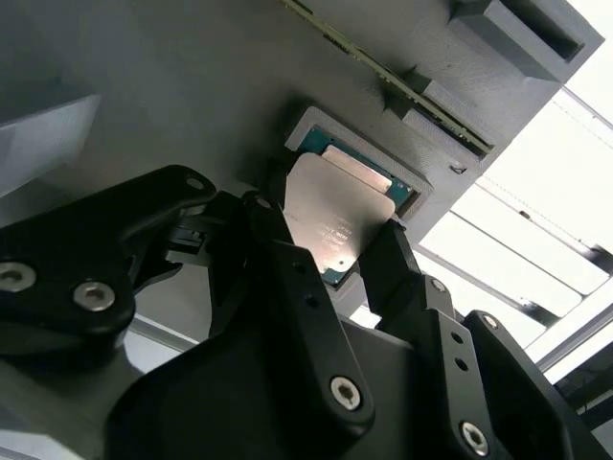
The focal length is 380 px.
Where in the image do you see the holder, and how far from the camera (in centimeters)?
[375, 151], 13.9 centimeters

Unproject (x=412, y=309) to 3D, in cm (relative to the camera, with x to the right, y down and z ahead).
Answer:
(3.1, 2.4, 11.1)

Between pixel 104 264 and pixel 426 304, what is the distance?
81mm

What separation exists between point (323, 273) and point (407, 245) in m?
0.037

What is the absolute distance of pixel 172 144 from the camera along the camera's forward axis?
14.8 cm

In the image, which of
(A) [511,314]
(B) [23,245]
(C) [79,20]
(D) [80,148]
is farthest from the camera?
(A) [511,314]

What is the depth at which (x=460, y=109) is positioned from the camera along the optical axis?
12.1cm

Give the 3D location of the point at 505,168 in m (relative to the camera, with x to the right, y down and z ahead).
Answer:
(0.084, -0.025, 0.158)

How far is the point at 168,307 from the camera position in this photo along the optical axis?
0.613 feet

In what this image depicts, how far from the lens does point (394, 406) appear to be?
72 millimetres

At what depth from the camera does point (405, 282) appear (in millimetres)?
124

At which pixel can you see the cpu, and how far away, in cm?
(331, 215), 14.3 cm

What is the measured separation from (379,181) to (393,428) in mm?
92

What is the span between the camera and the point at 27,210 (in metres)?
0.163

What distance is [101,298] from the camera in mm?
63

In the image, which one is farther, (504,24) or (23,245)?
(504,24)

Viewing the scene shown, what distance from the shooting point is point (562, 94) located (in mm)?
145

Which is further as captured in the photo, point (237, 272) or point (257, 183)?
point (257, 183)

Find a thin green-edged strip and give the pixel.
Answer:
[384, 77]
